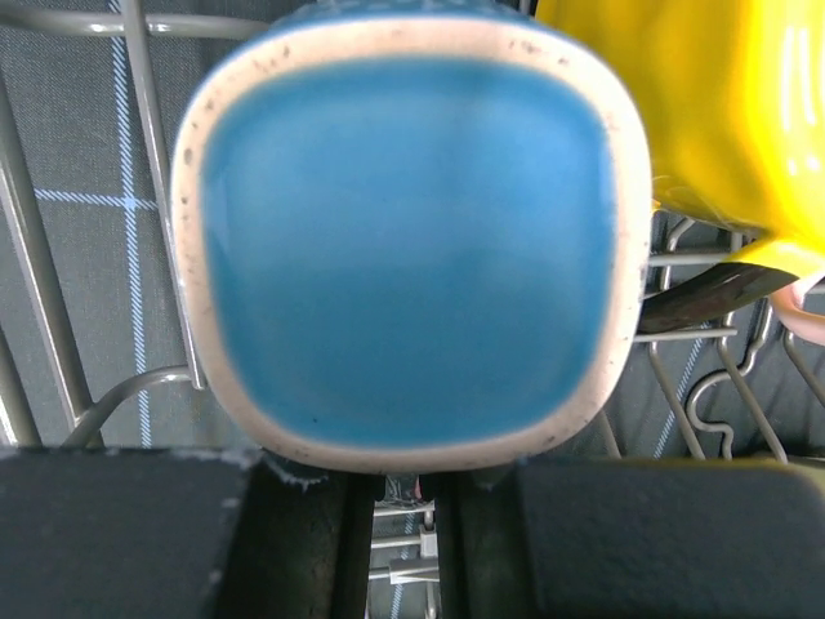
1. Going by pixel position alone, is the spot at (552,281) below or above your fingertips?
In the image, the spot at (552,281) is above the fingertips.
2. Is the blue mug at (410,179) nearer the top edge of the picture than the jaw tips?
Yes.
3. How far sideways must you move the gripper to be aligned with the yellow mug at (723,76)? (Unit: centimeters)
4.8 centimeters right to line up with the yellow mug at (723,76).
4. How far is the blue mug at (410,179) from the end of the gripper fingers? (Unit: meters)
About 0.105 meters from the blue mug at (410,179).
